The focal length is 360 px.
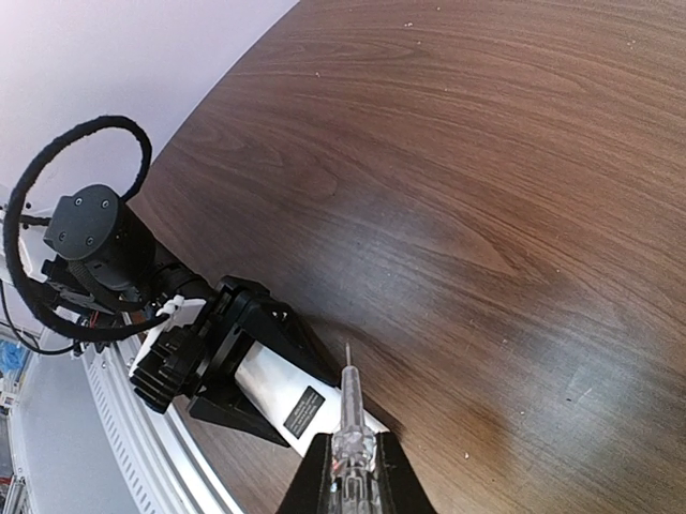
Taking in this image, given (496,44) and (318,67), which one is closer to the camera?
(496,44)

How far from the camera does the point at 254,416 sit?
241mm

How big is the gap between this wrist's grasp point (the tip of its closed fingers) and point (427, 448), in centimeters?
13.8

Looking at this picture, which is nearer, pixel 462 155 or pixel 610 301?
pixel 610 301

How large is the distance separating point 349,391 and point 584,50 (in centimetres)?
37.2

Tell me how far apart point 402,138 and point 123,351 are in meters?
0.42

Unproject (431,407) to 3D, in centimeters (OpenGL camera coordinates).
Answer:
(5.3, -9.7, -21.4)

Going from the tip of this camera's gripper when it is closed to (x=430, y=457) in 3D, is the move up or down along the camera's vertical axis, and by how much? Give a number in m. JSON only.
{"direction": "down", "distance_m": 0.072}

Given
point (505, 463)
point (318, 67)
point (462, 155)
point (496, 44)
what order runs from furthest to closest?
1. point (318, 67)
2. point (496, 44)
3. point (462, 155)
4. point (505, 463)

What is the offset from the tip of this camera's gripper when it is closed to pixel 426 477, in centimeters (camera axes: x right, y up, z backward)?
(4.7, -8.4, -10.3)

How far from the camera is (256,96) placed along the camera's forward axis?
0.50 m

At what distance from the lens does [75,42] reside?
0.43 meters

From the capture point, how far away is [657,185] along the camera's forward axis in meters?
0.19

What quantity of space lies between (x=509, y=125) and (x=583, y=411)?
22.8 centimetres

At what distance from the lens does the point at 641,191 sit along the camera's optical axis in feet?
0.65

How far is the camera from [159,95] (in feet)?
1.92

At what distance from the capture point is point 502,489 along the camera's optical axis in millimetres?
170

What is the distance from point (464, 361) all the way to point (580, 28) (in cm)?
36.1

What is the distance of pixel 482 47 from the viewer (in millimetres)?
330

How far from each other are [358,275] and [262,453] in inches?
6.40

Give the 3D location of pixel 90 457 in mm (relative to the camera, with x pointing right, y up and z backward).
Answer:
(-343, -270, -346)

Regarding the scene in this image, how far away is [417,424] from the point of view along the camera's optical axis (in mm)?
213

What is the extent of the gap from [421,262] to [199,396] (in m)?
0.18

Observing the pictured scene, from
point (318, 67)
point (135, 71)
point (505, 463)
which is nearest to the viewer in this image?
point (505, 463)

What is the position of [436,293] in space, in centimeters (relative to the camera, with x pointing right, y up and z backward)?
(6.1, -2.7, -24.6)

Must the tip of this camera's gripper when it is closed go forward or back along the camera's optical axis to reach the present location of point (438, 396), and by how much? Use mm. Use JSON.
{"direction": "forward", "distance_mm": 123}
